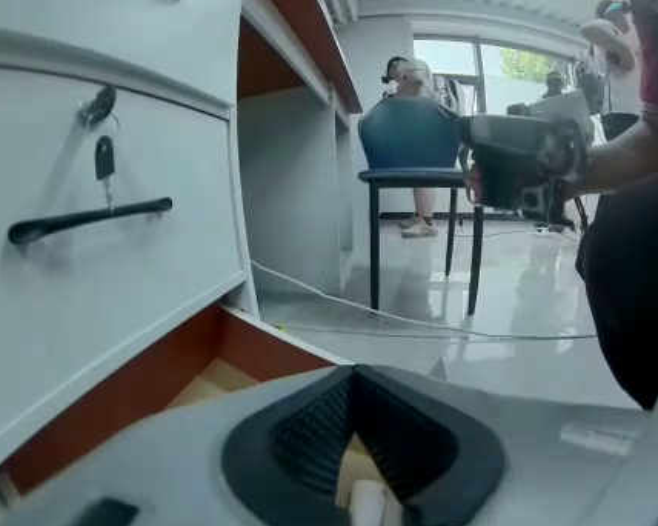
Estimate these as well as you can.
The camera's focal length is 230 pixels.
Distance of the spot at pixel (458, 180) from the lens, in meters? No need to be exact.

around 0.56 m

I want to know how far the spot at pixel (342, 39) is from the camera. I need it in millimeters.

around 2163 mm

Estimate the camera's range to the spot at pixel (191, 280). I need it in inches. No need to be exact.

around 8 in

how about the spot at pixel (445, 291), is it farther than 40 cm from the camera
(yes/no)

yes

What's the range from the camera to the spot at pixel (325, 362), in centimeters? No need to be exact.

around 27 cm

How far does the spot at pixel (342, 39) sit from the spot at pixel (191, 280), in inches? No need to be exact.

around 134 in

